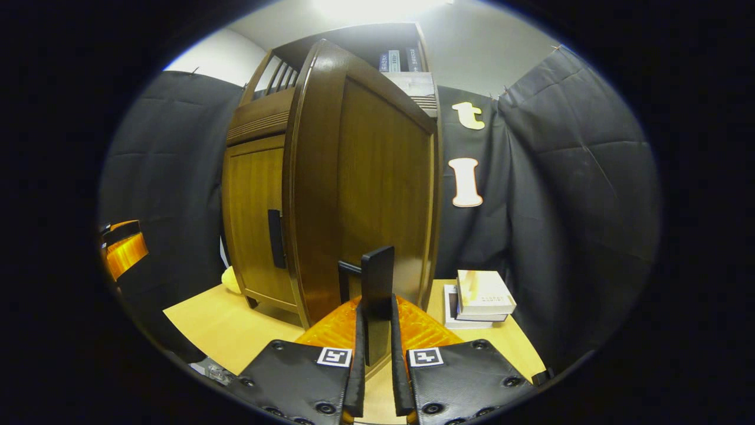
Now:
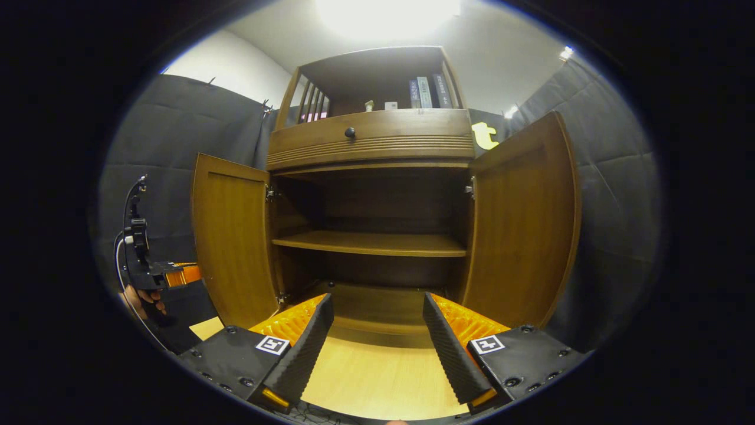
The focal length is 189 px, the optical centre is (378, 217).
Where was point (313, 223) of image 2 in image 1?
hidden
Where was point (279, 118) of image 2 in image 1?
[245, 95]
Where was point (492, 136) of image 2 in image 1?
[476, 115]
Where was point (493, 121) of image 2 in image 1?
[480, 102]
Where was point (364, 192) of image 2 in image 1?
hidden
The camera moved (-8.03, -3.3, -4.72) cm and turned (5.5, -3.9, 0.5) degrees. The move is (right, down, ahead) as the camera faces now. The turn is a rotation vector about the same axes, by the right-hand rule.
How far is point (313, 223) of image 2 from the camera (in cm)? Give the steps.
In image 1: hidden, so can't triangulate
Depth by eye ≈ 74.0 cm
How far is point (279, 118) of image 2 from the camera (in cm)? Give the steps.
In image 1: (245, 95)
Lens distortion: too large to triangulate
Depth by eye ≈ 48.2 cm
